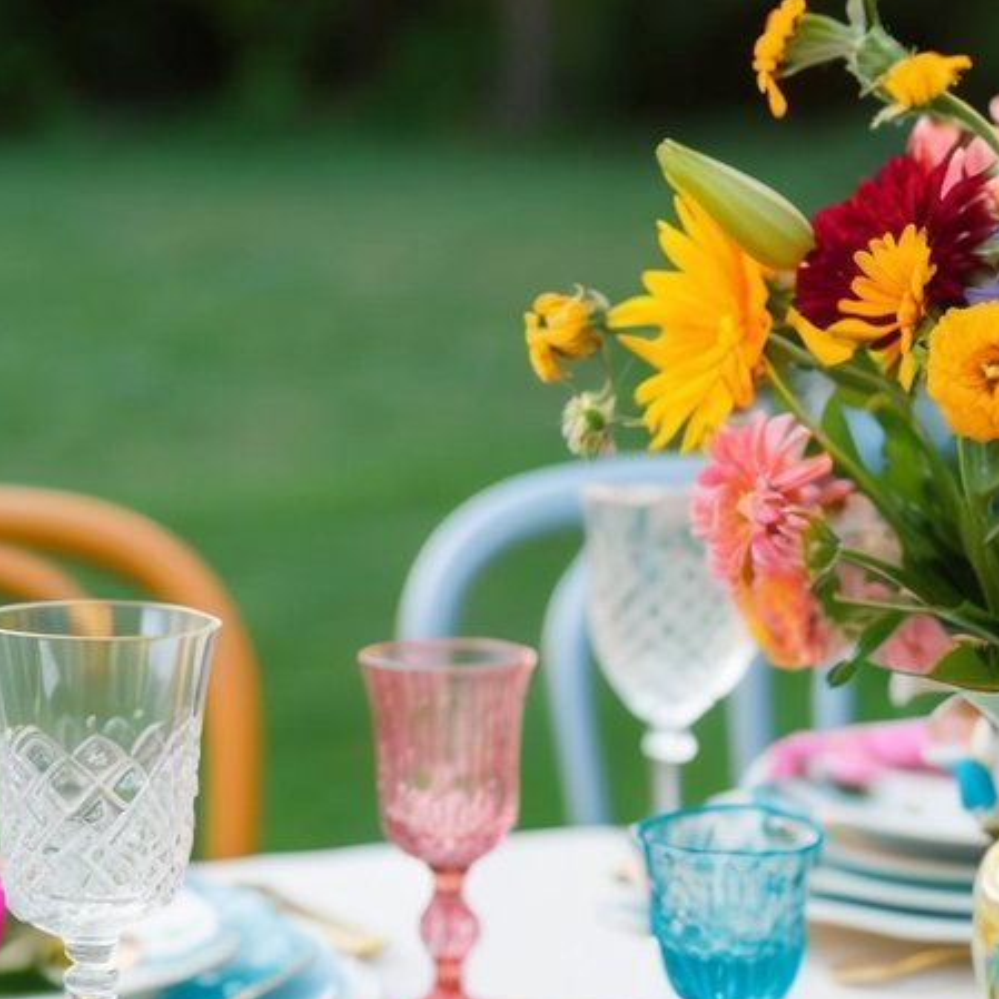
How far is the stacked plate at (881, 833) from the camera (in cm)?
164.6
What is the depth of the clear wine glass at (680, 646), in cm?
164.2
